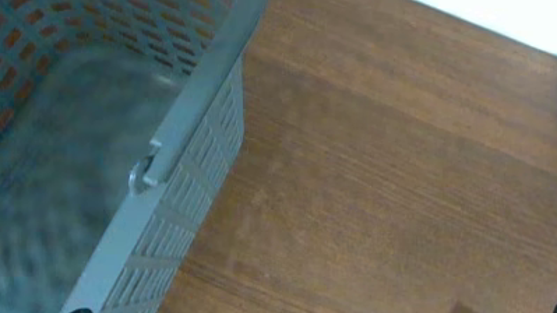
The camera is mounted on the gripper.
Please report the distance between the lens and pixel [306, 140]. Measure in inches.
21.1
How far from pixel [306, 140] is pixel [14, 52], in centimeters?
31.4
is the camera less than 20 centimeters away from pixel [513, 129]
No
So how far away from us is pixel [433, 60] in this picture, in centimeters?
55.4
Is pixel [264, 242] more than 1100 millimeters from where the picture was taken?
No
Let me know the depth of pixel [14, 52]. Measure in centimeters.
49.0
